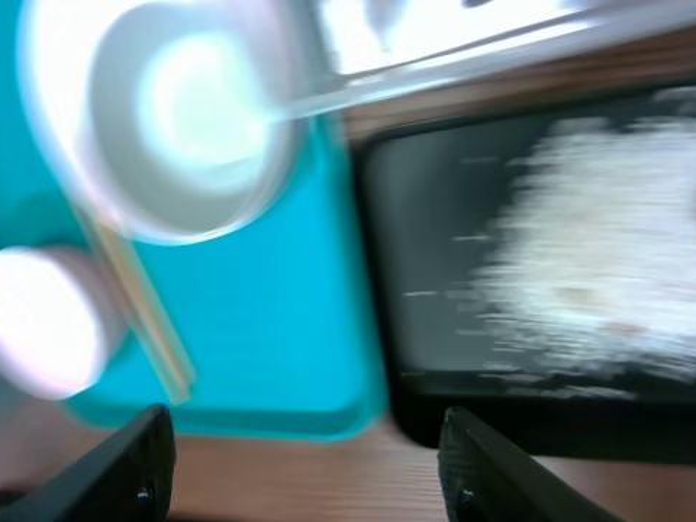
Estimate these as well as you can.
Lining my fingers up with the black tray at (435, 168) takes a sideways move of 71 mm to the right.
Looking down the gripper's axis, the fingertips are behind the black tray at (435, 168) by 184 mm.
